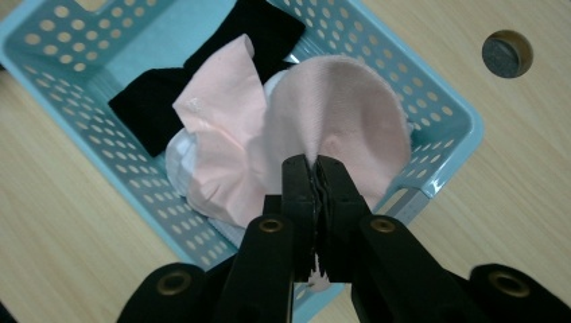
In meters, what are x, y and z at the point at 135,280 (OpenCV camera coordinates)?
(-0.140, 0.112, 0.272)

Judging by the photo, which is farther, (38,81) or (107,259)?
(107,259)

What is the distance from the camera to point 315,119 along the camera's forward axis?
11.7cm

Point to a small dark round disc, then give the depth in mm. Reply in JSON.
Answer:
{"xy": [507, 54], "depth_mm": 304}

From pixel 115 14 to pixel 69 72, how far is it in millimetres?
67

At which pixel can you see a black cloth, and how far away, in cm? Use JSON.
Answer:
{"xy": [162, 94], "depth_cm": 27.5}

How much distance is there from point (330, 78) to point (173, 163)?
195mm

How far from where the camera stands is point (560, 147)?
10.93 inches

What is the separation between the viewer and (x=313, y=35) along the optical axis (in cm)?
28.0

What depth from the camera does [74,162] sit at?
0.926 feet

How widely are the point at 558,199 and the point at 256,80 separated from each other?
0.988 feet

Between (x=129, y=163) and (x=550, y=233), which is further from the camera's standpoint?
(x=550, y=233)

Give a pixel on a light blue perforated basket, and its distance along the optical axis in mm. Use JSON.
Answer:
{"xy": [437, 155], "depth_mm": 213}

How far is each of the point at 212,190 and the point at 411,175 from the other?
0.162 metres

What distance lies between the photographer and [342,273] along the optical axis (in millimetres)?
75

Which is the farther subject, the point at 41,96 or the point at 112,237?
the point at 112,237

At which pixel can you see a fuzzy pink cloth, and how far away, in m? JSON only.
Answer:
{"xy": [350, 115], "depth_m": 0.126}

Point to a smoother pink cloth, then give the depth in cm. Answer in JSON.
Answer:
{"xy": [222, 121], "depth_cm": 25.9}

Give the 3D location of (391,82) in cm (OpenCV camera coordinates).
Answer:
(8.7, -6.4, 24.0)

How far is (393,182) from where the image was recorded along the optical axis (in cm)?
23.9

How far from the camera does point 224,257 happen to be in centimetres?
23.2

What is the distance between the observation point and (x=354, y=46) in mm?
241
